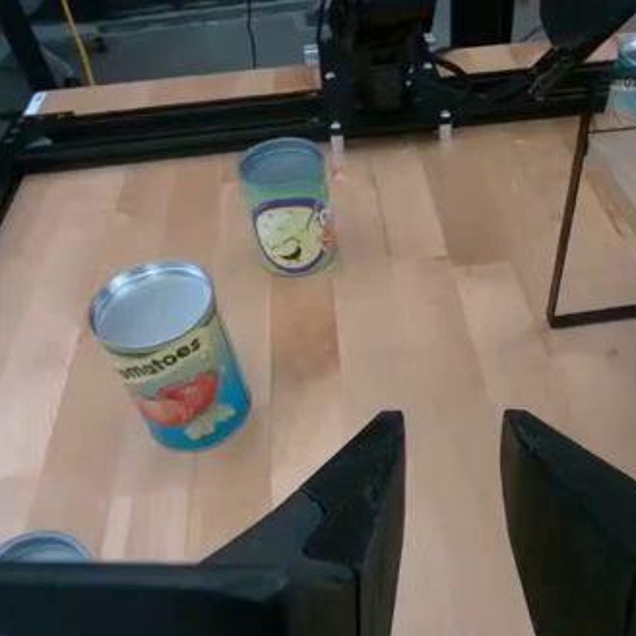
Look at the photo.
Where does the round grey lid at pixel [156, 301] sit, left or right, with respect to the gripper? left
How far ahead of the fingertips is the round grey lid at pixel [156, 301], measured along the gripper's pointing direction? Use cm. 22.7 cm
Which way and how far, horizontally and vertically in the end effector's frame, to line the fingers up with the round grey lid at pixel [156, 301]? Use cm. 13.9 cm left, then 4.9 cm down
